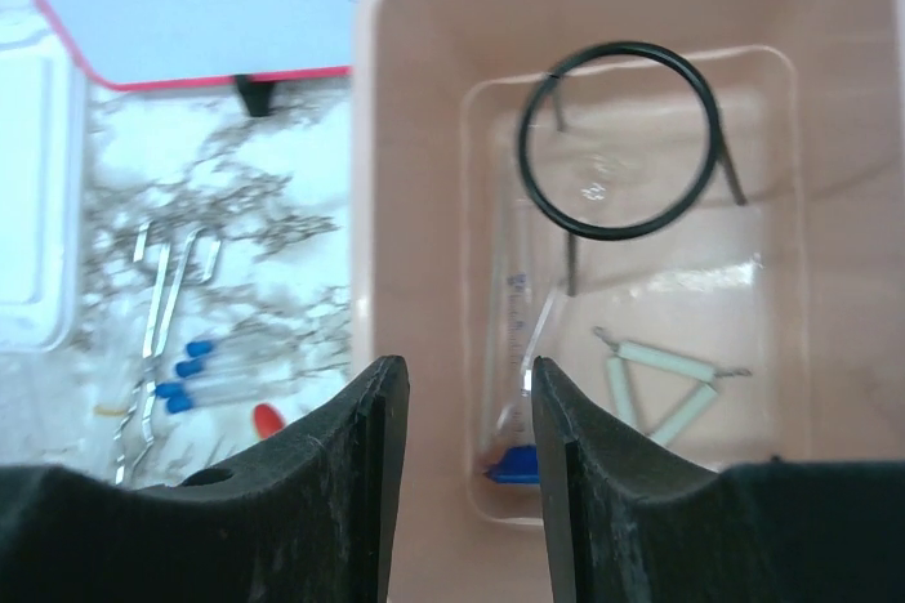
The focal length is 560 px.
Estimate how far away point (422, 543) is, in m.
0.25
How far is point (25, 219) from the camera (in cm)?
46.7
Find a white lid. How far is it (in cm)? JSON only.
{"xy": [12, 88], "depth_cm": 47.9}
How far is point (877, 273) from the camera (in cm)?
20.4
